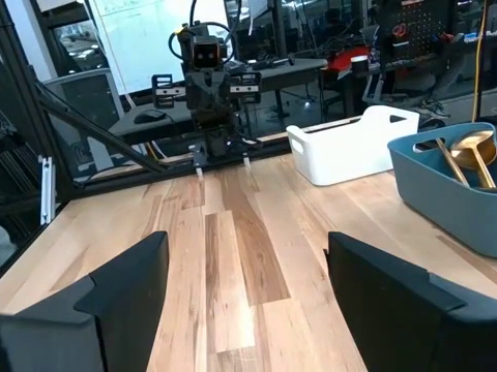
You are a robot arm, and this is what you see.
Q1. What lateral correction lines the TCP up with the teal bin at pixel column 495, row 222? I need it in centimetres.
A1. right by 23.8 cm

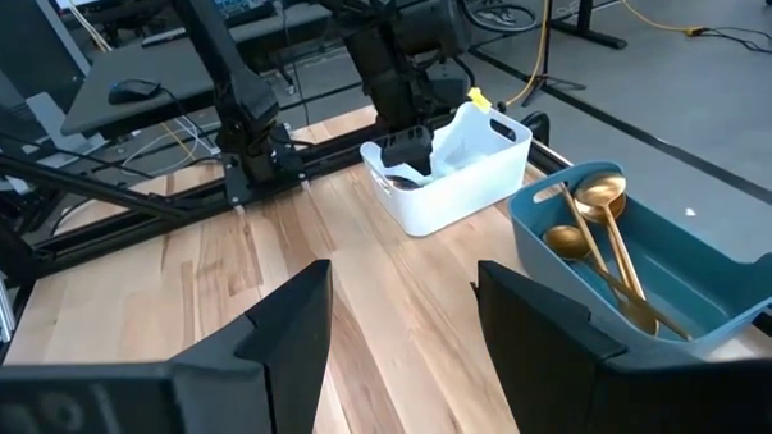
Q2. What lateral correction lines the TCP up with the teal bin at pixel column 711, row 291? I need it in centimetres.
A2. right by 30.3 cm

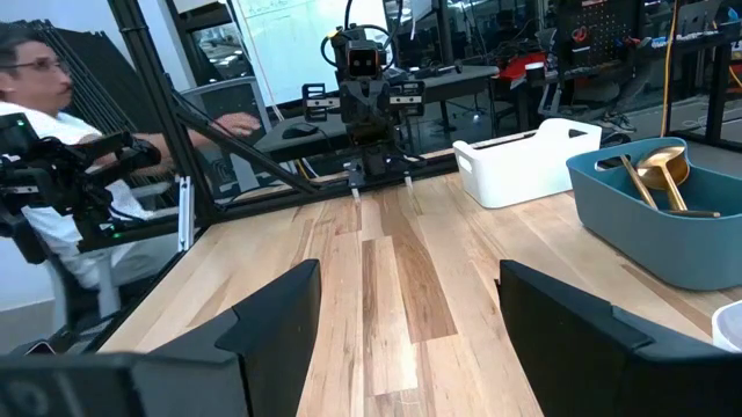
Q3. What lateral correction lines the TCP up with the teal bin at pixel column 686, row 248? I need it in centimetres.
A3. right by 23.7 cm

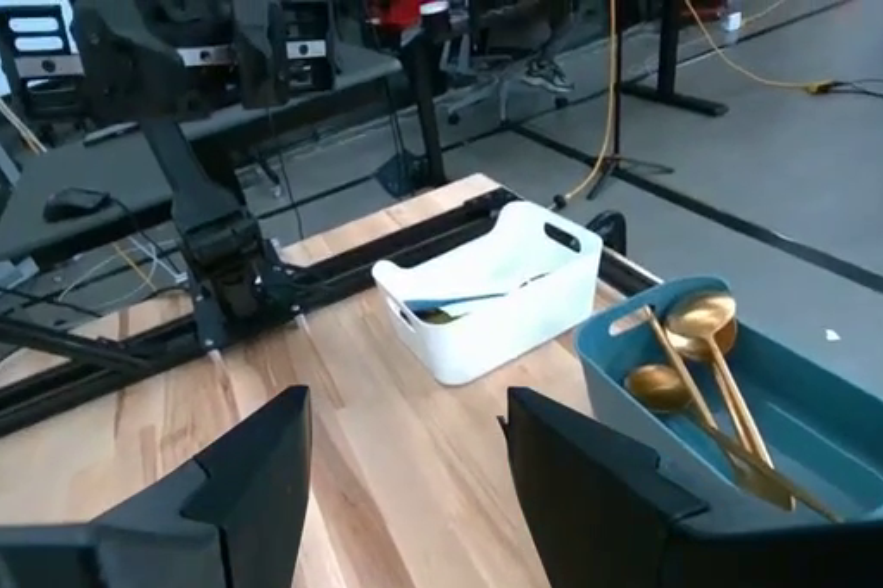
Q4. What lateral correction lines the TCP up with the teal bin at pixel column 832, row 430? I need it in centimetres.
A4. right by 31.4 cm

